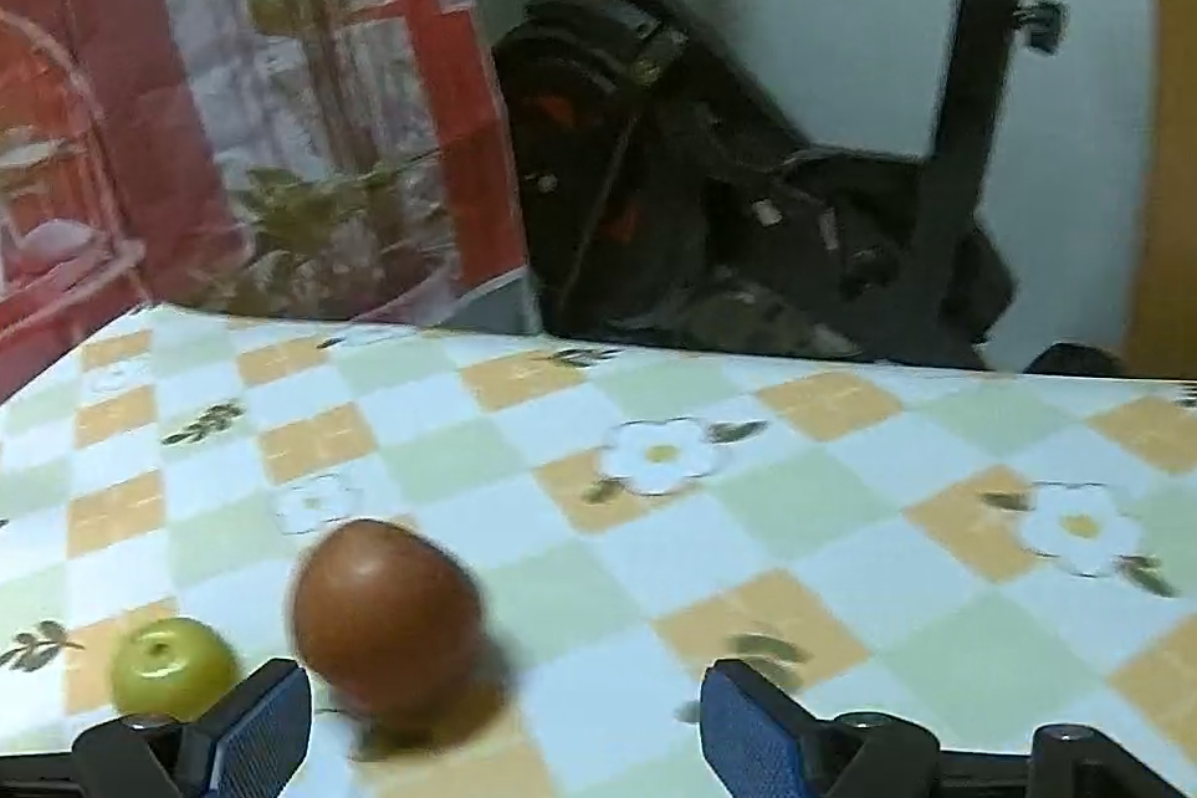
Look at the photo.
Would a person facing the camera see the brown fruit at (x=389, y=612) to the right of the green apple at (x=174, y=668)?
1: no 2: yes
1
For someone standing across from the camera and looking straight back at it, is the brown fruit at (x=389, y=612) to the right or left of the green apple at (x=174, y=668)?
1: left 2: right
1
